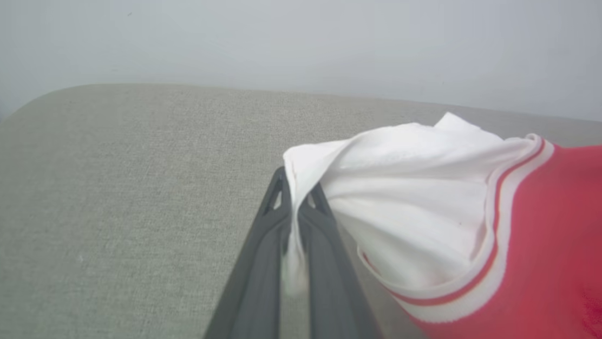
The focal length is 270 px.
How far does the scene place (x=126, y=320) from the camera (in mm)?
166

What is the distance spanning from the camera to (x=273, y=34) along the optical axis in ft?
1.55

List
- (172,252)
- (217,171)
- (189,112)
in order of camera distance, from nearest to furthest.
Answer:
(172,252) < (217,171) < (189,112)

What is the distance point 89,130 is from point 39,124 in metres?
0.07

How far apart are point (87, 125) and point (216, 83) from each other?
289 millimetres

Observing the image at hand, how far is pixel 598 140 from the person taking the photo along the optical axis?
373 millimetres

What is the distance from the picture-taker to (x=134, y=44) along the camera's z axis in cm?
48.3

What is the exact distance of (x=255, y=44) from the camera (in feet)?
1.59

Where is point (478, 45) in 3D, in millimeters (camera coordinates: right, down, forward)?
(348, -242, 493)

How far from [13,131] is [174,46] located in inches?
11.47

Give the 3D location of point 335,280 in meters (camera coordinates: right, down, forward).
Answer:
(0.008, 0.026, 0.064)

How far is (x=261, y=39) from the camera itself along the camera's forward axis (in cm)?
48.0

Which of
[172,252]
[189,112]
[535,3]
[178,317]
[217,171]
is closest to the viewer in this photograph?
[178,317]

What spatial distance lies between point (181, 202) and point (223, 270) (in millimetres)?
73

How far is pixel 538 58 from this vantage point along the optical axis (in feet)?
1.68

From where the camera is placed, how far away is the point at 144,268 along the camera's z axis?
0.19m

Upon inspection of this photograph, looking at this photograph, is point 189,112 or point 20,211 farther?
point 189,112

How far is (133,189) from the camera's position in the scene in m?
0.23

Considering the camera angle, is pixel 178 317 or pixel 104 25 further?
pixel 104 25

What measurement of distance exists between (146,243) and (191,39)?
16.49 inches

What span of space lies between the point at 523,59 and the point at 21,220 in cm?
79.6

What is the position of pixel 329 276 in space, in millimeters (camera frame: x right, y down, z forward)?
(7, 26, 65)
